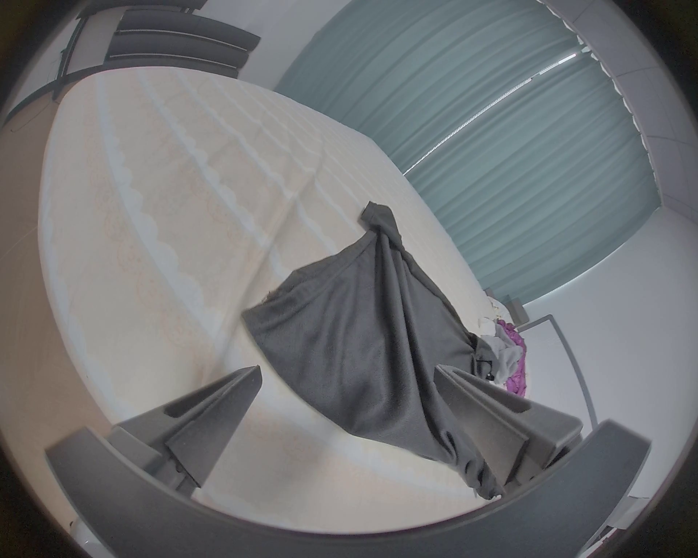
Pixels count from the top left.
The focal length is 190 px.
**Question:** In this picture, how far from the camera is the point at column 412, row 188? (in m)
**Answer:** Looks like 1.070 m.

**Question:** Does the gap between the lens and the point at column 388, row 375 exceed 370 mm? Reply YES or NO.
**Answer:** NO

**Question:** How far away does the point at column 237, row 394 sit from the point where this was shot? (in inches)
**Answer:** Somewhere near 2.7 in.

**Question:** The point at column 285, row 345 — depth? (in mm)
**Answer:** Approximately 120 mm.

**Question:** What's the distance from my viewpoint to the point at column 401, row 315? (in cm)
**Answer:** About 21.9 cm from the camera.

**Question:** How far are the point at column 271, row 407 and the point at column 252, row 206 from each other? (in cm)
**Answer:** About 16.7 cm apart.

